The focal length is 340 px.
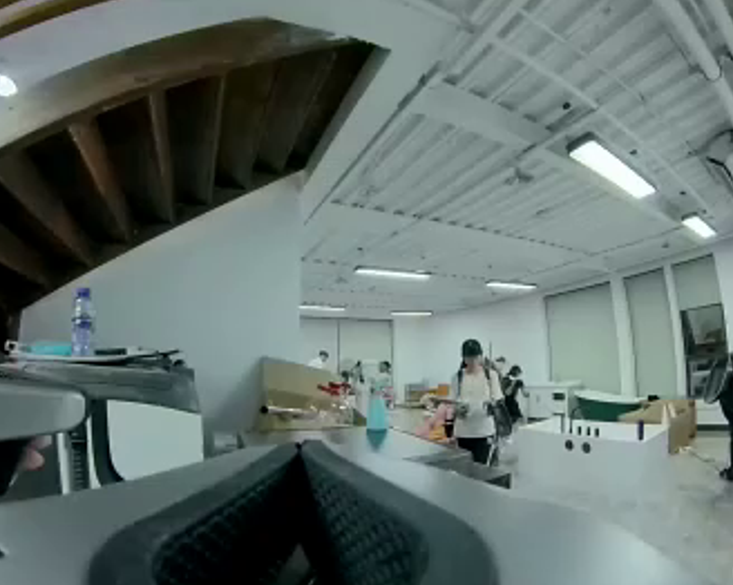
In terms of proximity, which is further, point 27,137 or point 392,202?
point 392,202

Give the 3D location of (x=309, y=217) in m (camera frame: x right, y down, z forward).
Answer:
(-0.507, -0.683, 2.998)

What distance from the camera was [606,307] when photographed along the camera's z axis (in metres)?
4.860

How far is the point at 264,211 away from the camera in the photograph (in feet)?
7.508

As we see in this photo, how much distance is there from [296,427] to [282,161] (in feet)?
5.425

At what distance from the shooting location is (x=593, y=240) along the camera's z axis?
432.2cm

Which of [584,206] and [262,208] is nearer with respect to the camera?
[262,208]

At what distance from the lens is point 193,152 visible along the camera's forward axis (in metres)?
1.459

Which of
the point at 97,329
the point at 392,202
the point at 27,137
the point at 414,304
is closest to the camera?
the point at 27,137

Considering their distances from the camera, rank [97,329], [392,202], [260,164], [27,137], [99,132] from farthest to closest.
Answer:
1. [392,202]
2. [260,164]
3. [97,329]
4. [99,132]
5. [27,137]

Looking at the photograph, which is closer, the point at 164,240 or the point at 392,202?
the point at 164,240

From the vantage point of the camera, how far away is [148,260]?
1.792 m

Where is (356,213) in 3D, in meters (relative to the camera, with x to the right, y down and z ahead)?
(-0.090, -0.798, 3.365)

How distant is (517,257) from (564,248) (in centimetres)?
68.7

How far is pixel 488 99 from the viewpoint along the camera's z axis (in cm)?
191.0

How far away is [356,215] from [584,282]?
4043 millimetres

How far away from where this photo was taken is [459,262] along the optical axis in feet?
16.665

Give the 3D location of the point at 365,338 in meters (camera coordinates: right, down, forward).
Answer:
(-0.010, 0.803, 5.950)

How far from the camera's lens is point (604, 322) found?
190.55 inches

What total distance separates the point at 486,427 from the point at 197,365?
2198mm

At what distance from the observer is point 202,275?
1981 millimetres

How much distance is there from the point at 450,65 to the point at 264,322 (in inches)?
72.16

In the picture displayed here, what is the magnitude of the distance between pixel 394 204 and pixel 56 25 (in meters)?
3.008
